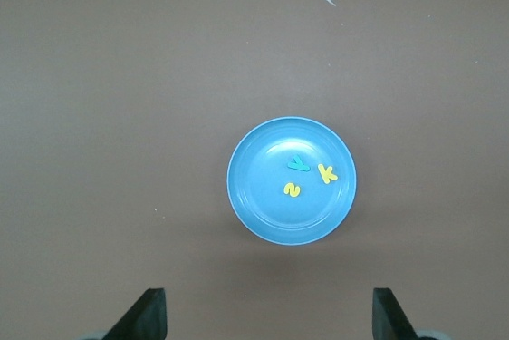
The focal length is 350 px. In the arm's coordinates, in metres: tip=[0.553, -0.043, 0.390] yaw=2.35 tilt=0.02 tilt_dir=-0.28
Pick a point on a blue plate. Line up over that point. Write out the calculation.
Blue plate: pixel (291, 170)
Spot straight below the gripper: (289, 179)
Error right in the image ~ 0.002 m
Error up in the image ~ 0.013 m
Image right, in the arm's axes = (cos(yaw), sin(yaw)) = (cos(2.35), sin(2.35)) = (-0.703, 0.711)
Image up, in the arm's axes = (-sin(yaw), cos(yaw)) = (-0.711, -0.703)
Move = error right * image right + error up * image up = 0.002 * (-0.703, 0.711) + 0.013 * (-0.711, -0.703) = (-0.011, -0.008) m
New position = tip + move = (0.553, -0.043) + (-0.011, -0.008) = (0.542, -0.051) m
Length of the move = sqrt((-0.011)**2 + (-0.008)**2) = 0.014 m
Already lined up (within 0.02 m)? 0.014 < 0.02, so yes
